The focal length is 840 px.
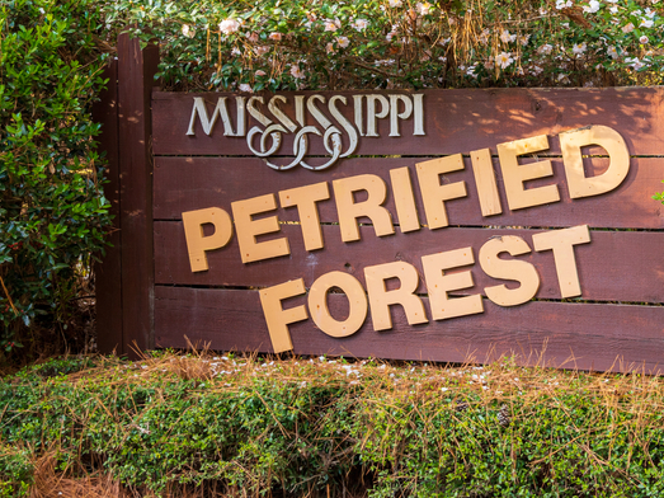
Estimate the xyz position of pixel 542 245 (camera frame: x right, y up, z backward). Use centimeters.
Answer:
(82, 1, -321)

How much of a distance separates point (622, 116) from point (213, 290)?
1.88 meters

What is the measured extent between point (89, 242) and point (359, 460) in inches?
59.0

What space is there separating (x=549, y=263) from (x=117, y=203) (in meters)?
1.92

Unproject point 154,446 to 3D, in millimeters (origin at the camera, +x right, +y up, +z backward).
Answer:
(-652, -729, -3280)

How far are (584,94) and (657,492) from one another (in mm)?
1428

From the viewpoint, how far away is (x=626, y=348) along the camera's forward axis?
10.2 ft

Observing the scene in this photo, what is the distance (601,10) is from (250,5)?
4.60ft

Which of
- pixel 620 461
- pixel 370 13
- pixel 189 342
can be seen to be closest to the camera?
pixel 620 461

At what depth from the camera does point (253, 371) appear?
11.3ft

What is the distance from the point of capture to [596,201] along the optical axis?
3.11 metres

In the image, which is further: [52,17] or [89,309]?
[89,309]

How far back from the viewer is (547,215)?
3.20 metres

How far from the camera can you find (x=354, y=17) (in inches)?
125

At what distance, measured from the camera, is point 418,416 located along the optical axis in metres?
2.93

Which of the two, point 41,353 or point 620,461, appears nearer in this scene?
point 620,461

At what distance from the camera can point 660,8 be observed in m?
3.74

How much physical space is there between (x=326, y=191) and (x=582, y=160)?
1.06 meters

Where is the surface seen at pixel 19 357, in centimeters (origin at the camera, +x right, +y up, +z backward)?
(-138, -48, -397)

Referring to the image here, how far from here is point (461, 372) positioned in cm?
325

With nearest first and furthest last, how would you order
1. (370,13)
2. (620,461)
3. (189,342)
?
(620,461) < (370,13) < (189,342)

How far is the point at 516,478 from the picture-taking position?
8.97 feet

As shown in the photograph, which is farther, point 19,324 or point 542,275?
point 19,324
